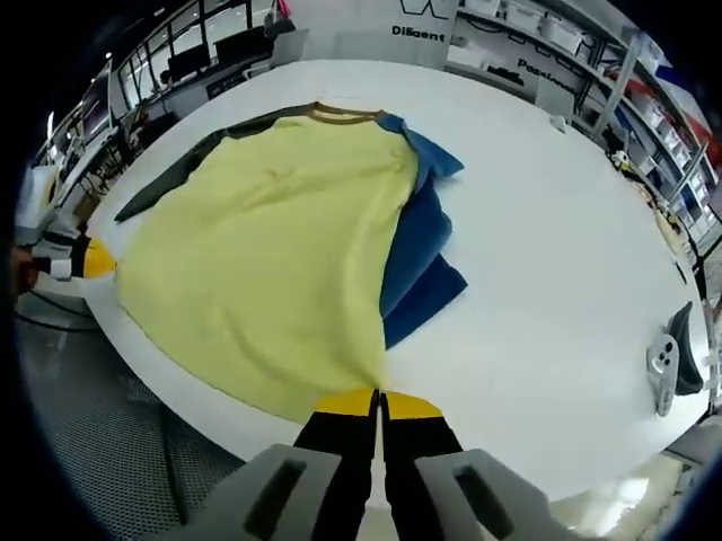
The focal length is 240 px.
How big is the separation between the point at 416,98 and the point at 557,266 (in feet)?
1.448

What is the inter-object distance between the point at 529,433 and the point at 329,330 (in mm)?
173

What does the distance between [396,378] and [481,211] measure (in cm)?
19.0

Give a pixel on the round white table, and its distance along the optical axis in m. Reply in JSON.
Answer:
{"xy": [564, 271], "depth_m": 0.202}

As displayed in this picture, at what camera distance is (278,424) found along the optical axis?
0.128 meters

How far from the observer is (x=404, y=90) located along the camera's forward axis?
1.387 feet

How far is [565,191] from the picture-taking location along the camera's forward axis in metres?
0.283

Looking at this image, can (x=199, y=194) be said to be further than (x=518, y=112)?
No

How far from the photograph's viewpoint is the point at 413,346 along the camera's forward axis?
0.527 ft

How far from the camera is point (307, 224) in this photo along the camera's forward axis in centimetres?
19.0

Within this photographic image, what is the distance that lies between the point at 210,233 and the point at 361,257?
0.517 feet

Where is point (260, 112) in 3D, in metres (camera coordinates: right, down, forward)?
(-0.233, -0.348, 0.349)

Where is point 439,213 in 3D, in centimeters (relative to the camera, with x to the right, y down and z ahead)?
(5.3, -5.7, 18.4)

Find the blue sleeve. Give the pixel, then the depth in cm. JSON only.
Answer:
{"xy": [423, 254], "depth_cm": 16.9}

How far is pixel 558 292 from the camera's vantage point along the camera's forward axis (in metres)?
0.188

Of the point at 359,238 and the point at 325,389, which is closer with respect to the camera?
the point at 325,389

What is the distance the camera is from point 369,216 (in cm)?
18.0

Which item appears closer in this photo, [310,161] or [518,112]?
[310,161]

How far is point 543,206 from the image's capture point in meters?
0.249
